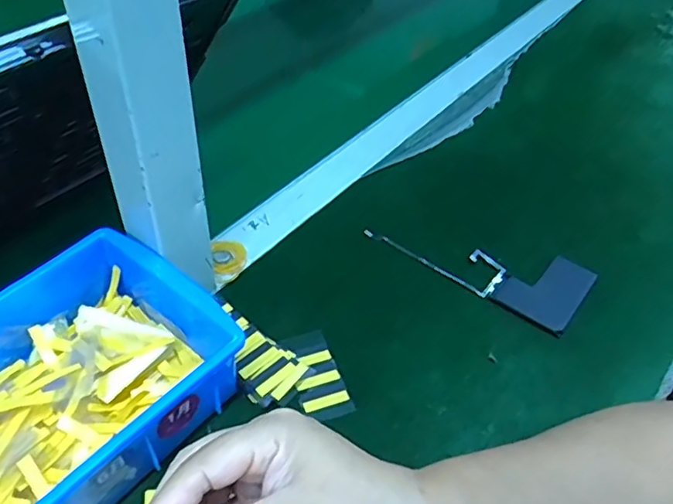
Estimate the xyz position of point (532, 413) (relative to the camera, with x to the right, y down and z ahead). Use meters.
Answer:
(0.129, 0.106, 0.384)

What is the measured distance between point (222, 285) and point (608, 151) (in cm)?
41.4

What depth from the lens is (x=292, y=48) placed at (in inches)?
69.21

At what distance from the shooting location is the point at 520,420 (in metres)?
0.379

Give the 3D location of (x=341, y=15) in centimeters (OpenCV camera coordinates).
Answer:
(1.4, -64.7, 160.0)

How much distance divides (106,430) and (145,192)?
0.454 feet

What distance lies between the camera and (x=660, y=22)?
88.4cm

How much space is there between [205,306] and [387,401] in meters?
0.135

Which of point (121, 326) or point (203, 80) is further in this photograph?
point (203, 80)

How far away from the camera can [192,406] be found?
33.5cm

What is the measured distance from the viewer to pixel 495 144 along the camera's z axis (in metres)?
0.623

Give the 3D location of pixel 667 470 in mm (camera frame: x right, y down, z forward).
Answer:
(161, 106, 284)

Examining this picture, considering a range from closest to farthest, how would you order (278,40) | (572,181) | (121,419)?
(121,419) < (572,181) < (278,40)

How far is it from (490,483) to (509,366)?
0.155 metres

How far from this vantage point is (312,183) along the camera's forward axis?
20.78 inches

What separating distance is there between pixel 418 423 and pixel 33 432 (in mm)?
228

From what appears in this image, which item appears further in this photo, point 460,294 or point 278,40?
point 278,40

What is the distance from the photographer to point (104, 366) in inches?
14.09

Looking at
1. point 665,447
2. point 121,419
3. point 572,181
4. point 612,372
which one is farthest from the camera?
point 572,181

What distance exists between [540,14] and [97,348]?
67.7 centimetres

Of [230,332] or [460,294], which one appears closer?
[230,332]

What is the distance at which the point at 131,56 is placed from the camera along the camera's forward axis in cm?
28.1

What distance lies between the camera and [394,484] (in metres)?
0.246
